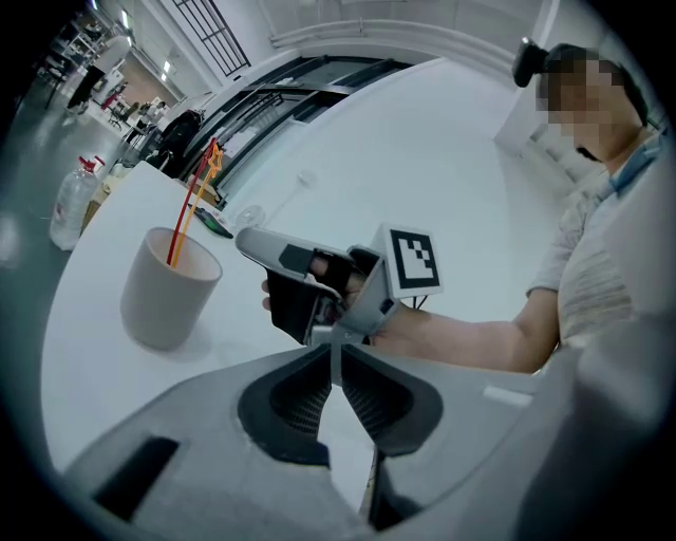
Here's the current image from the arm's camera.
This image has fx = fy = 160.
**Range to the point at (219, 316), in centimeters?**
21.2 cm or so.

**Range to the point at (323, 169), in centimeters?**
84.9 cm or so.

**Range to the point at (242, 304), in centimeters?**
28.9 cm or so.

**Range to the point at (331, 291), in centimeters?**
12.8 cm or so.

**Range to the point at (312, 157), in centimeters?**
87.7 cm or so.

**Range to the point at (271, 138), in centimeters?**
151.4 cm or so.

